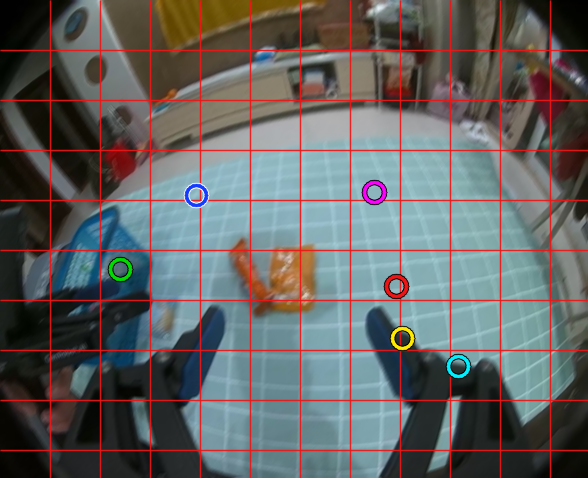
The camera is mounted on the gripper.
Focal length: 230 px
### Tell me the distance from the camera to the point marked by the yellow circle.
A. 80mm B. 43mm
A

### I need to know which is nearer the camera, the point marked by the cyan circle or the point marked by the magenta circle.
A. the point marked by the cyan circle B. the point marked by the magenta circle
A

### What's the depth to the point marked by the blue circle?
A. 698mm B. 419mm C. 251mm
B

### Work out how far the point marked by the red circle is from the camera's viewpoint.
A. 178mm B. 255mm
B

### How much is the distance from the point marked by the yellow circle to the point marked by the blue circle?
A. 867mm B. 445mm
B

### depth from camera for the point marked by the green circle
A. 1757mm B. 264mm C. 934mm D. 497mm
B

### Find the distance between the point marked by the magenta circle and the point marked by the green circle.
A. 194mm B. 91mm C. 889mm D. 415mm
D

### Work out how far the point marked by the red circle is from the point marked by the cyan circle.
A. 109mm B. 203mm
B

